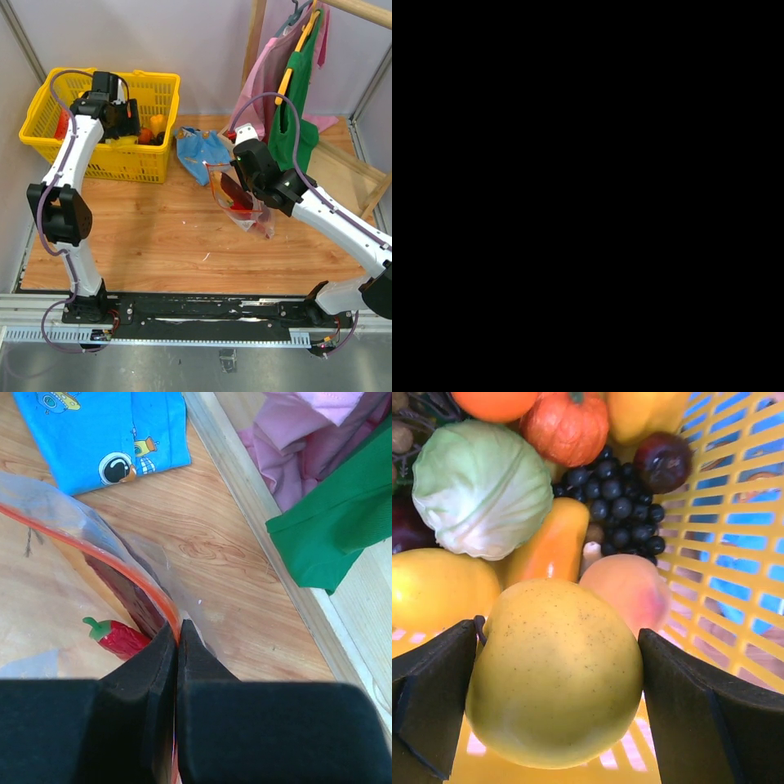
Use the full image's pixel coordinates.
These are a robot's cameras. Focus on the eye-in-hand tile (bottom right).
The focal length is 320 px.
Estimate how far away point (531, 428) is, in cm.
24.5
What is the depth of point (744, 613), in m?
0.20
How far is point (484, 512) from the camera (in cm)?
20.5
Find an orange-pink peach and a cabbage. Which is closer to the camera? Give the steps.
Orange-pink peach: at (629, 592), depth ≈ 23.7 cm
Cabbage: at (480, 486), depth ≈ 20.0 cm
Comparison: 20.0 < 23.7
Answer: cabbage
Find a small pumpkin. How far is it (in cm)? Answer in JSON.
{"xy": [566, 429], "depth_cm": 24.4}
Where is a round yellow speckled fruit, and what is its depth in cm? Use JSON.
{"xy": [553, 678], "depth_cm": 10.9}
